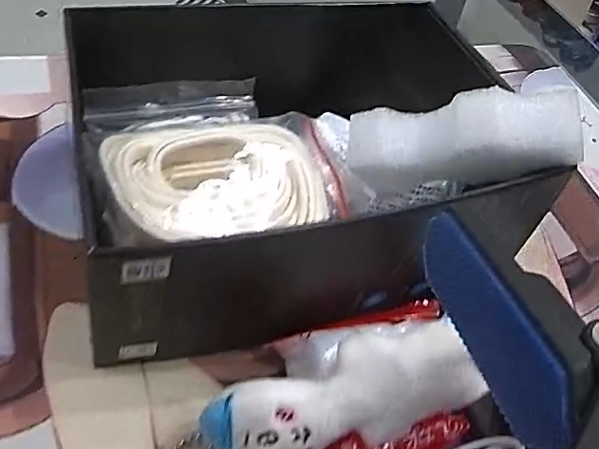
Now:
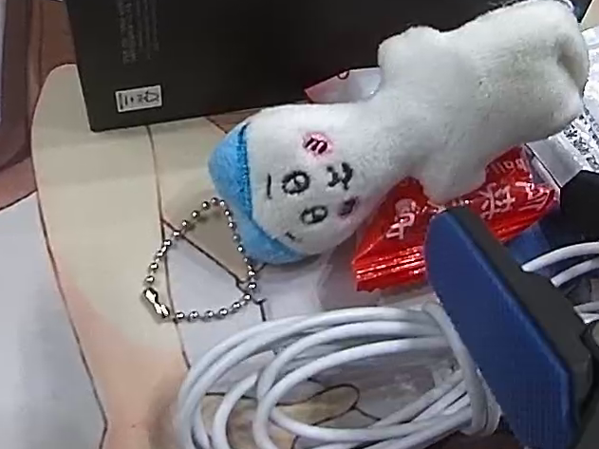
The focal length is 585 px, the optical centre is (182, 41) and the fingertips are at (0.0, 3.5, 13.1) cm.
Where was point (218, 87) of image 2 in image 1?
[202, 340]
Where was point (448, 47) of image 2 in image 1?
[390, 354]
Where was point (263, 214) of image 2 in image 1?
out of view
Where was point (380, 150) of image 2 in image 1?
[332, 419]
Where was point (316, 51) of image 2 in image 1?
[285, 313]
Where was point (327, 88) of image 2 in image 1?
[291, 344]
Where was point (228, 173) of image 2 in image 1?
[215, 428]
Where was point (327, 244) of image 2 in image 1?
out of view
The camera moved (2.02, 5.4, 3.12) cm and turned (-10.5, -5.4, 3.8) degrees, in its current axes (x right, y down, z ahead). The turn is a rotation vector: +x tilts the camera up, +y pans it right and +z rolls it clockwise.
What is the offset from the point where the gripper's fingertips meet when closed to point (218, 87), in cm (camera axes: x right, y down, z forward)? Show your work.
Match in image 1: (202, 340)
Lens distortion: too large to triangulate
Depth by eye ≈ 16.3 cm
Right of the camera = (x - centre x) * depth / focal length = (218 - 182) * 16.3 / 585 = 1.0 cm
Down from the camera = (y - centre y) * depth / focal length = (87 - 41) * 16.3 / 585 = 1.3 cm
From the fingertips = (right, down, depth) - fingertips = (1.0, 1.3, 16.3) - (0.0, 3.5, 13.1) = (1.0, -2.2, 3.2) cm
Between the fingers? no
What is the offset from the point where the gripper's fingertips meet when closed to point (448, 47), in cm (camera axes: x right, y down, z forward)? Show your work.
Match in image 1: (390, 354)
Lens distortion: too large to triangulate
Depth by eye ≈ 11.1 cm
Right of the camera ≈ 5.4 cm
Down from the camera ≈ 0.1 cm
From the fingertips = (right, down, depth) - fingertips = (5.4, 0.1, 11.1) - (0.0, 3.5, 13.1) = (5.4, -3.4, -2.0) cm
Between the fingers? no
